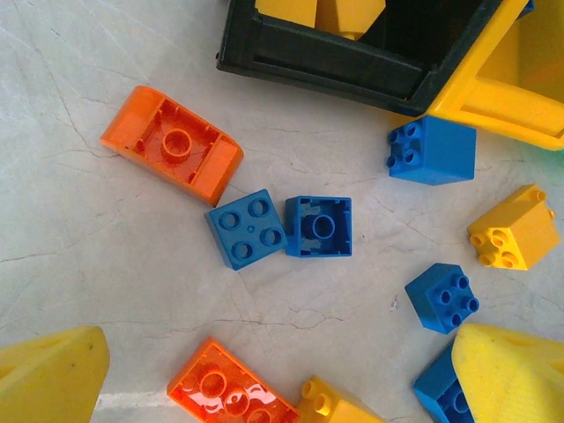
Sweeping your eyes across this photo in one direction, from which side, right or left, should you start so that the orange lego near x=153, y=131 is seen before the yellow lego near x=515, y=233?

Left

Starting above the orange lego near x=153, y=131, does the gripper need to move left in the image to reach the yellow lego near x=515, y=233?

No

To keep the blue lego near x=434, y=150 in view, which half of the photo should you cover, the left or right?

Left

